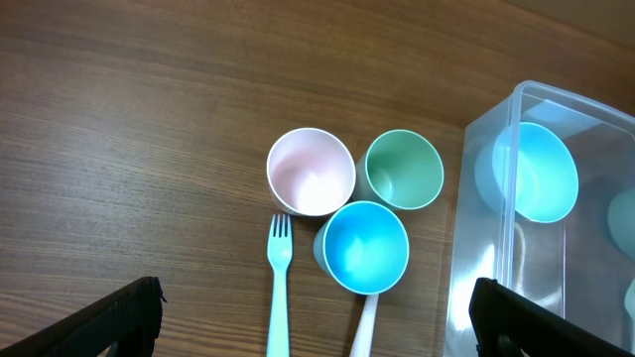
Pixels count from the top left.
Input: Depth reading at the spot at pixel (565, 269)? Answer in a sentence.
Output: The range from the camera to the spot at pixel (565, 269) is 407 millimeters.
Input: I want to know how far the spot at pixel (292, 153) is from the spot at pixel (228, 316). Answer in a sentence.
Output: The distance from the spot at pixel (292, 153) to the spot at pixel (228, 316) is 168 millimeters.
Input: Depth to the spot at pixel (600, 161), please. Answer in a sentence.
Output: Measured from the camera, the spot at pixel (600, 161) is 419 millimeters away.
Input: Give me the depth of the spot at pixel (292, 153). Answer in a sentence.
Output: The range from the camera to the spot at pixel (292, 153) is 309 millimeters.
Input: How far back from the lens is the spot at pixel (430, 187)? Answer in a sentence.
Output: The image puts the spot at pixel (430, 187) at a depth of 306 millimeters.
